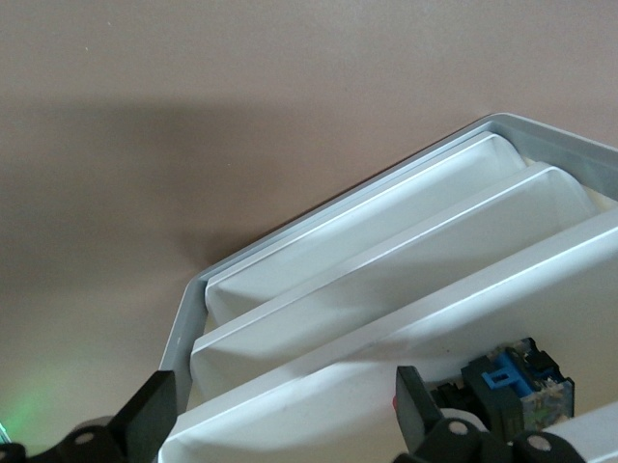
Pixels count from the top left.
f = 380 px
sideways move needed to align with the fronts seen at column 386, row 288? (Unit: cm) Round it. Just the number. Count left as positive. -6
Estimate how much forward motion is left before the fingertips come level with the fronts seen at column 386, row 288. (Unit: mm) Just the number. 79
